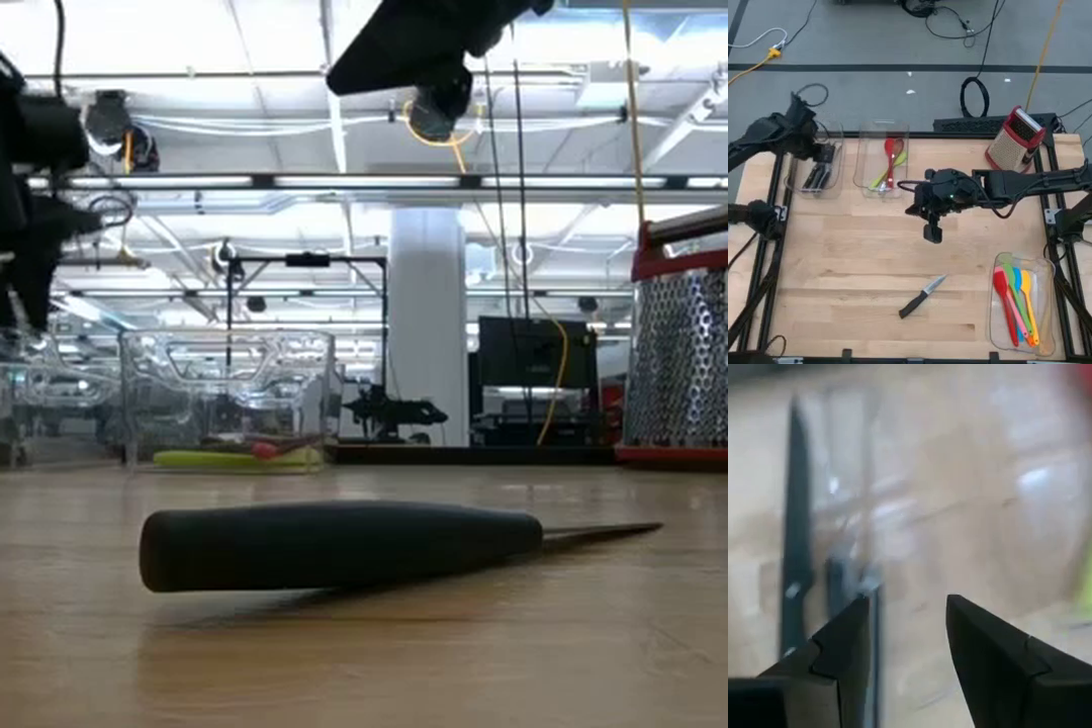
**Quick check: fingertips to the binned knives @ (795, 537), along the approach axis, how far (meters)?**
0.100 m forward.

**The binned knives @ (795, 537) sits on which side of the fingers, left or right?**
That's left.

